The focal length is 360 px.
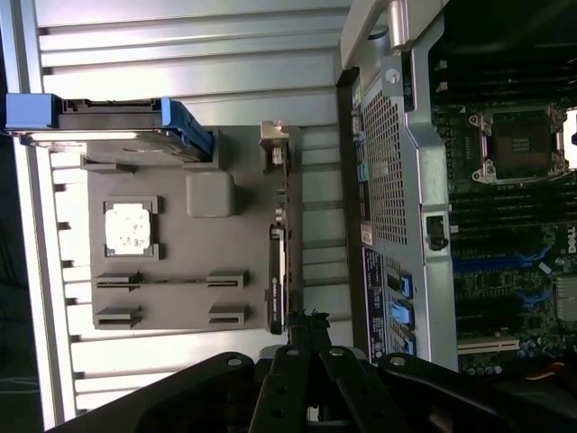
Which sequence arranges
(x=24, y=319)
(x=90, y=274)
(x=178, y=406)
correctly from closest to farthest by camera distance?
(x=178, y=406) → (x=90, y=274) → (x=24, y=319)

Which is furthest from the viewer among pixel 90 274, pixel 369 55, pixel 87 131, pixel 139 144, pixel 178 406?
pixel 90 274

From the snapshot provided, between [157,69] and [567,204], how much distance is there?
43.7 centimetres

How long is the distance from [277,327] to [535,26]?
334 millimetres

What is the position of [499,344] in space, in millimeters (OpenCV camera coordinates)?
(210, 122, 347)

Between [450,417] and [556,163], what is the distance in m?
0.360

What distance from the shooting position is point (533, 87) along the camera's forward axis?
1.138 ft

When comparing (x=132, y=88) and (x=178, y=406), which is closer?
(x=178, y=406)

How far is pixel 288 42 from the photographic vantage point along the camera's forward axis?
1.187ft

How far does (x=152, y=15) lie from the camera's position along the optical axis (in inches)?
14.19

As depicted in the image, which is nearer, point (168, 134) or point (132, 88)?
point (168, 134)

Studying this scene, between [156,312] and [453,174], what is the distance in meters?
0.330

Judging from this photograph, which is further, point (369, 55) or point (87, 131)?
point (369, 55)

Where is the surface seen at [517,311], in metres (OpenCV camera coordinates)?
(0.235, 0.092, 0.358)

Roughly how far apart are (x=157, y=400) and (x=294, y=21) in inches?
14.71

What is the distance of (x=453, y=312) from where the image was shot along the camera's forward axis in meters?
0.205

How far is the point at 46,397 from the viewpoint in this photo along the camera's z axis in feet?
1.228

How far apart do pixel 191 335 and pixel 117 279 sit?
0.096 metres

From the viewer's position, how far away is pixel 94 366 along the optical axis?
14.79 inches

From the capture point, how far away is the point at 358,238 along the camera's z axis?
354mm

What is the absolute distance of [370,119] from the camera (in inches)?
11.43

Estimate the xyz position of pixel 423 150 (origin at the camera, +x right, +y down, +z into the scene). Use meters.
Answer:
(0.077, -0.040, 0.201)

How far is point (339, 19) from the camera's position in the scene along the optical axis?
0.361 meters
